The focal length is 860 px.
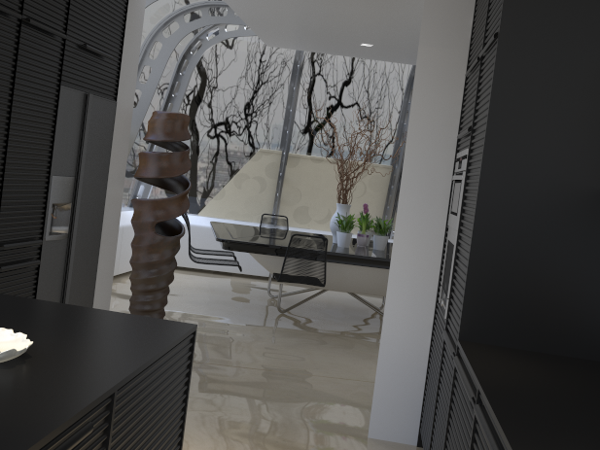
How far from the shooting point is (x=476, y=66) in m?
4.37

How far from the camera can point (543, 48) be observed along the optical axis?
3444 mm

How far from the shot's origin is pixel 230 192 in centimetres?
1180

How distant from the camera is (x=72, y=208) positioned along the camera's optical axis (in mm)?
5511

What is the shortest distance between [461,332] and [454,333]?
0.30 meters

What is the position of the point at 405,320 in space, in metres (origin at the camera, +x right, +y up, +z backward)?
(0.59, -0.54, -4.96)

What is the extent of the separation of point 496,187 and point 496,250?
0.82 ft

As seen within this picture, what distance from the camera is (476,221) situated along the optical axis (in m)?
3.50

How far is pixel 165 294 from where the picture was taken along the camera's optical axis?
7117 millimetres

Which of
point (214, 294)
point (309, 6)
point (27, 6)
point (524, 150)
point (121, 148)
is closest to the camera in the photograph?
point (524, 150)

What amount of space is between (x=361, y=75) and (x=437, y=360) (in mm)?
7404

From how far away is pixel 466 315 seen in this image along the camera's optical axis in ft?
11.5

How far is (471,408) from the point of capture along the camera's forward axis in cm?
293

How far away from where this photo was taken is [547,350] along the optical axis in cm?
349

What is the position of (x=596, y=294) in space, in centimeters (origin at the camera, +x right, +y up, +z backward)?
(114, -27, -347)

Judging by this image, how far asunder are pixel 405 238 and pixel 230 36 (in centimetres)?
621

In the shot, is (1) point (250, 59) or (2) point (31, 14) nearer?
(2) point (31, 14)

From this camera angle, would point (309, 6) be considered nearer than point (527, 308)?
No

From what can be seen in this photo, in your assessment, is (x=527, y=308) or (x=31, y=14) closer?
(x=527, y=308)

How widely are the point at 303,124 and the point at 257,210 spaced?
53.1 inches

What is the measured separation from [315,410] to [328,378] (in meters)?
0.93

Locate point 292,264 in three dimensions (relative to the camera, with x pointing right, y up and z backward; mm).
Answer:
(-81, -392, -8561)

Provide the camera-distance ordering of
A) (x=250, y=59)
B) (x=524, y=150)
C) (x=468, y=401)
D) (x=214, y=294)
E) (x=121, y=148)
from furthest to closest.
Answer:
(x=250, y=59) → (x=214, y=294) → (x=121, y=148) → (x=524, y=150) → (x=468, y=401)
